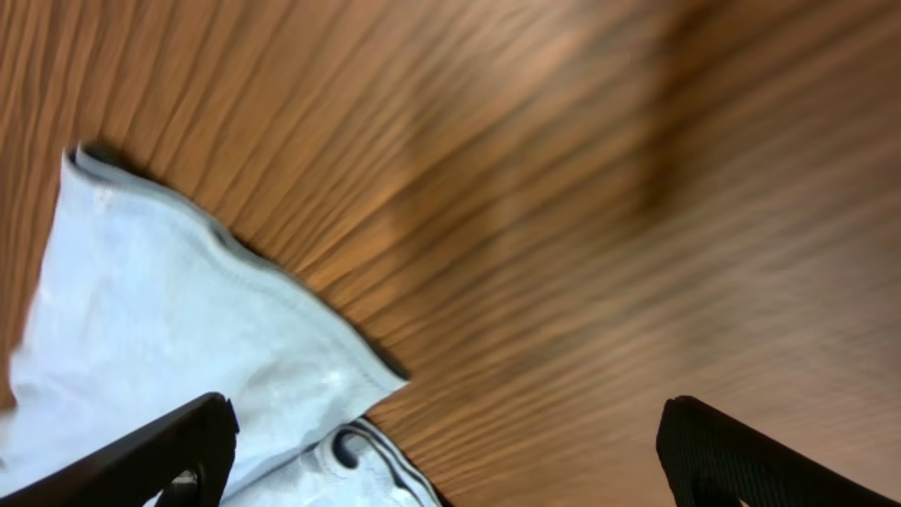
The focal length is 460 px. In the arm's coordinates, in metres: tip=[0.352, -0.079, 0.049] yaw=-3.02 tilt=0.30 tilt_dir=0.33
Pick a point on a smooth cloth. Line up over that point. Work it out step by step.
Smooth cloth: at (171, 318)
Spot straight below the gripper: (499, 282)
Offset right in the image ≈ -0.149 m
Offset up in the image ≈ -0.048 m
Image right, in the arm's axes = (cos(yaw), sin(yaw)) = (cos(-3.02), sin(-3.02)) = (-0.993, -0.121)
Image up, in the arm's axes = (-sin(yaw), cos(yaw)) = (0.121, -0.993)
Move = offset right × image right + offset up × image up = -0.149 × (-0.993, -0.121) + (-0.048) × (0.121, -0.993) = (0.142, 0.066) m
New position = tip + move = (0.352, -0.079) + (0.142, 0.066) = (0.494, -0.013) m
Length of the move = √(0.142² + 0.066²) = 0.157 m
Lined up to begin with (within 0.02 m)? 0.157 ≥ 0.02, so no
